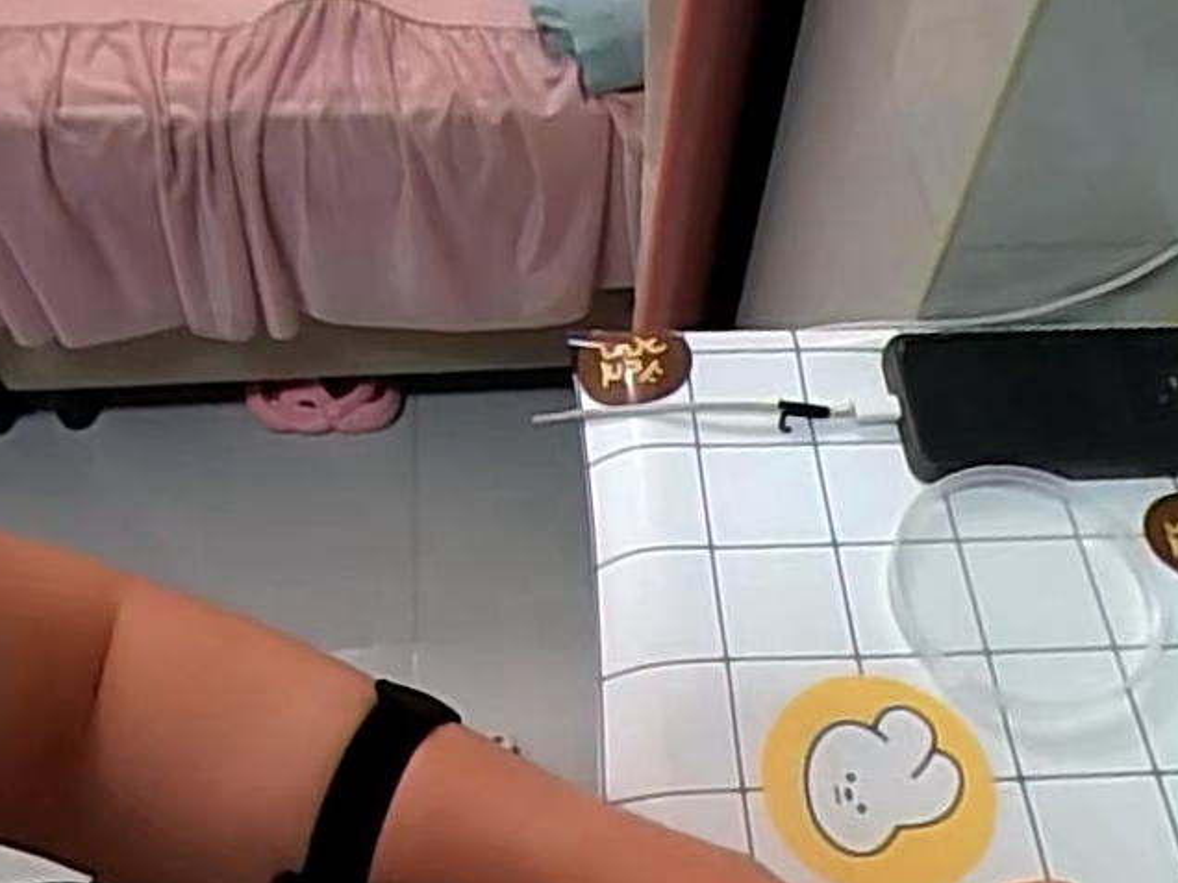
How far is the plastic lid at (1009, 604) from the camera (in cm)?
47.5
